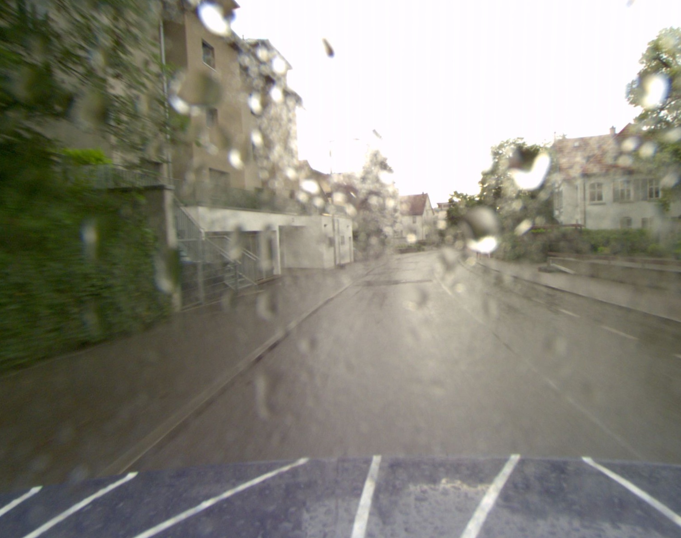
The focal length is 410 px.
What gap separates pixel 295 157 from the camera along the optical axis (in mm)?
29241

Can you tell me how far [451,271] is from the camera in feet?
75.6

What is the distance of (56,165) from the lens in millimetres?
7300

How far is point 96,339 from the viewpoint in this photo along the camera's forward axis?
6553 mm

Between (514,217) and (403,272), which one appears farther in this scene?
(514,217)

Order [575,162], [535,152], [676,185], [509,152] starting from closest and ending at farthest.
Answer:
[676,185], [575,162], [535,152], [509,152]

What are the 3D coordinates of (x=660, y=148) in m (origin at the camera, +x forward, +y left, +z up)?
(26.24, -22.55, 8.44)

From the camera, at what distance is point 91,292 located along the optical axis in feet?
21.3

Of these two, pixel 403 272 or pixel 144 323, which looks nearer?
pixel 144 323

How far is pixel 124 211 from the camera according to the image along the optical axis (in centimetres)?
919

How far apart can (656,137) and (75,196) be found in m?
38.1

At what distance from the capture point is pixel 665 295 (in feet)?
33.0

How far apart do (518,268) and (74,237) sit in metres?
21.5

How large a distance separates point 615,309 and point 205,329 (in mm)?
9208

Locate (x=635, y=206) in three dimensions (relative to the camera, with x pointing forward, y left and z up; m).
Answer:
(34.94, -27.34, 5.77)

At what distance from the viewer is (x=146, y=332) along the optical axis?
804cm

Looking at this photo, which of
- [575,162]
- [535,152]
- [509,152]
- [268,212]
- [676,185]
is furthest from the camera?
[509,152]

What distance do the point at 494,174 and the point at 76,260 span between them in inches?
2106

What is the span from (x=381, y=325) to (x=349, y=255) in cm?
2443

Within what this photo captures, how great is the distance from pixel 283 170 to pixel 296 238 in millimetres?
4605

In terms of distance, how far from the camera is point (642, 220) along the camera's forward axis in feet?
114

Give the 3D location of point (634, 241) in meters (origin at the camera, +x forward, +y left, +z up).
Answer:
(25.56, -19.80, 1.84)

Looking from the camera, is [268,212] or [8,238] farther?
[268,212]
